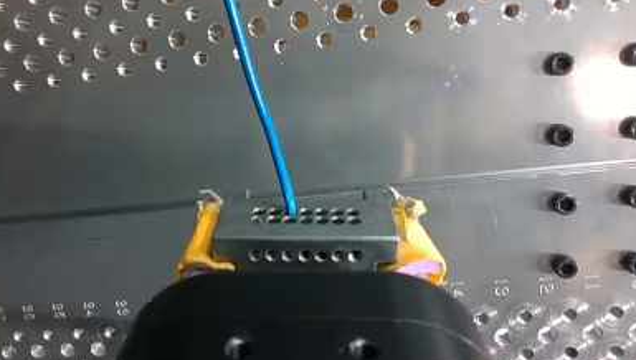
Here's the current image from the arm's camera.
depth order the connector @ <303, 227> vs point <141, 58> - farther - point <141, 58>
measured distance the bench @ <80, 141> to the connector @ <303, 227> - 18.8 centimetres
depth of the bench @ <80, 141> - 25.5 centimetres
